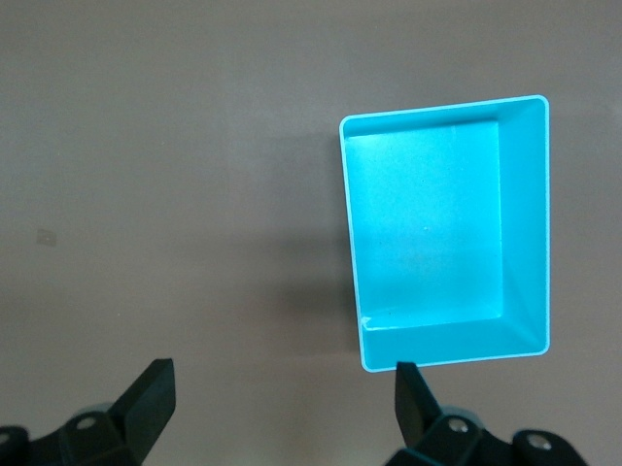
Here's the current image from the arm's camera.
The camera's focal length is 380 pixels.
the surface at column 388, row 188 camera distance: 541 millimetres
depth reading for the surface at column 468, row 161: 533 millimetres
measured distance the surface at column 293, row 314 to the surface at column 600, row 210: 477 millimetres
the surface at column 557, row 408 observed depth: 596 millimetres
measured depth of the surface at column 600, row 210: 543 millimetres
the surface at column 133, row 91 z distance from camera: 522 millimetres
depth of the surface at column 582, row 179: 536 millimetres
